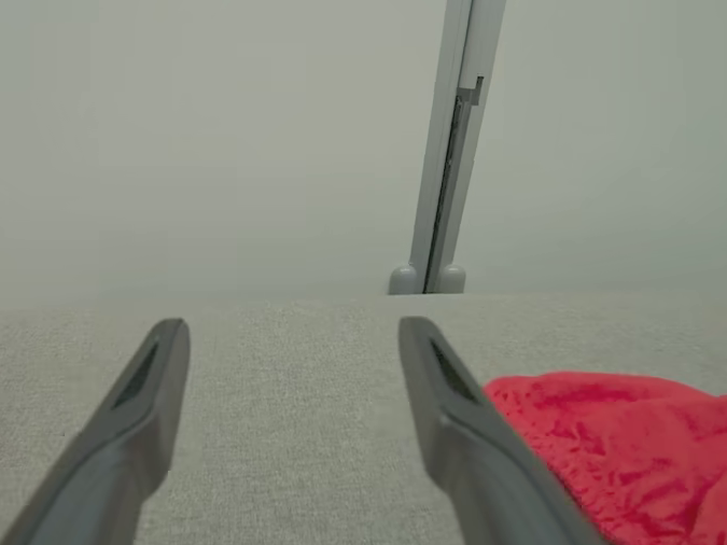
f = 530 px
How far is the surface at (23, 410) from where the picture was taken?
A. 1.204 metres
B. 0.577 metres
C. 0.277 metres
C
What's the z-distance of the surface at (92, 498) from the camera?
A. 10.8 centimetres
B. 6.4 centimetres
B
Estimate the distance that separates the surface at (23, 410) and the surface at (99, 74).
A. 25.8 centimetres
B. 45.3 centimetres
B
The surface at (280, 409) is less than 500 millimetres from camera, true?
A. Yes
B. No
A
